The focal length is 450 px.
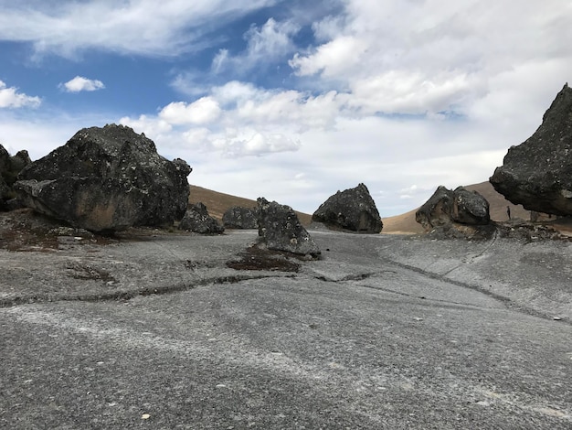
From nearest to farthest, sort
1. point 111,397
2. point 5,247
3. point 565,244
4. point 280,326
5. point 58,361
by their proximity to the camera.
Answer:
1. point 111,397
2. point 58,361
3. point 280,326
4. point 5,247
5. point 565,244

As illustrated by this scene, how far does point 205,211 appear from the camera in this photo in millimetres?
26984

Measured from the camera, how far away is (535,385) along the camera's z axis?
19.0ft

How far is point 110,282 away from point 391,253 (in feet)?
43.5

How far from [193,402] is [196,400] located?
0.18 feet

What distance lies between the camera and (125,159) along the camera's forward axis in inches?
810

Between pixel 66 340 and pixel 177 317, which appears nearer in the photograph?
pixel 66 340

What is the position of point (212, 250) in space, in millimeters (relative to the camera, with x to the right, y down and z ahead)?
(-2728, 1305, 16828)

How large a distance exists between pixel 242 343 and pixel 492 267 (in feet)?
39.7

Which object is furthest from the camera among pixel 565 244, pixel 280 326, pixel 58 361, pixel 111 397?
pixel 565 244

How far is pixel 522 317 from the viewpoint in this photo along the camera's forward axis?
10.8 m

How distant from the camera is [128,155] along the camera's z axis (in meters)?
20.9

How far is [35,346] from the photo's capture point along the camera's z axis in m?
6.55

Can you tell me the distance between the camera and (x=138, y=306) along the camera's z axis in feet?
31.8

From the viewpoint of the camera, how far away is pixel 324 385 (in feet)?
18.1

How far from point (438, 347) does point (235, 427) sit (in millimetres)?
4176

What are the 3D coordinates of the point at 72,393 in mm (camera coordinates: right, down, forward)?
(-2356, 1973, 5012)

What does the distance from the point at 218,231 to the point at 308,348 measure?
20.4 metres

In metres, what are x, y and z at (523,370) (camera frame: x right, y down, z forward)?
(3.31, 2.18, 6.34)

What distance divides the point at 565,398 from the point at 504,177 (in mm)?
16069

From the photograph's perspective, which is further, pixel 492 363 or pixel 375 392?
pixel 492 363

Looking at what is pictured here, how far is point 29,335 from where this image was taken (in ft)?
23.1
